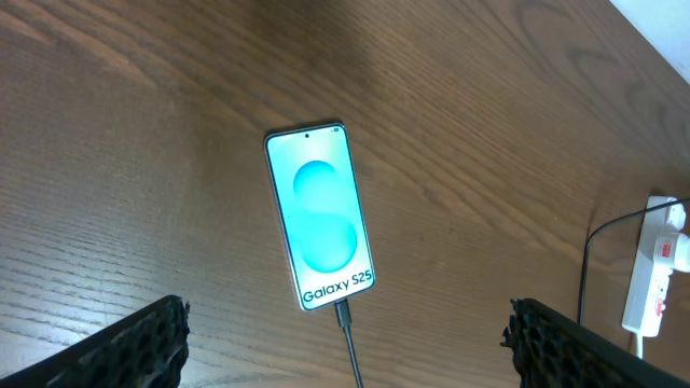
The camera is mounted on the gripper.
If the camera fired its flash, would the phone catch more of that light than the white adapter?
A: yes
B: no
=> A: yes
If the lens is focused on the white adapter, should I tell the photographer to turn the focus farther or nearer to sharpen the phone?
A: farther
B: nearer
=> B: nearer
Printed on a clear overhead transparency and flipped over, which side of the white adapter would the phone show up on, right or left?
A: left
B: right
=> B: right
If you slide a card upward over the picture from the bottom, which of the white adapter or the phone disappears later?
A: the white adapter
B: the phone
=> B: the phone
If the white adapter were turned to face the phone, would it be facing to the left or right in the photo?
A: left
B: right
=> A: left
